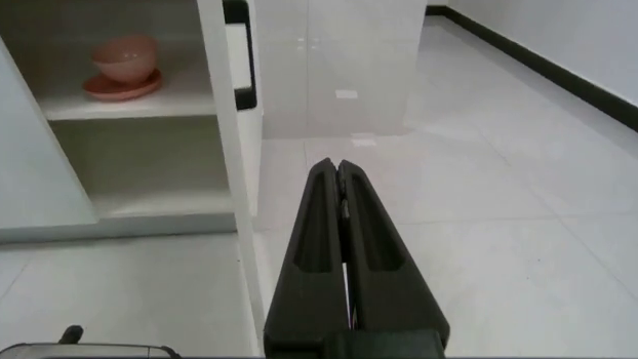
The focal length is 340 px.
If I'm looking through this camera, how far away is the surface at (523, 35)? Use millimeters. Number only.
1944
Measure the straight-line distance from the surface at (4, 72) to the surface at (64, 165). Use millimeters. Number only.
215
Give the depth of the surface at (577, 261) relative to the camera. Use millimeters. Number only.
937
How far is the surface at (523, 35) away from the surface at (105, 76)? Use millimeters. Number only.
2138
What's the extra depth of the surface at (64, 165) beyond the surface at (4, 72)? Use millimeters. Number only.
131
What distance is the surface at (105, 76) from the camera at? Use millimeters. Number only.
793
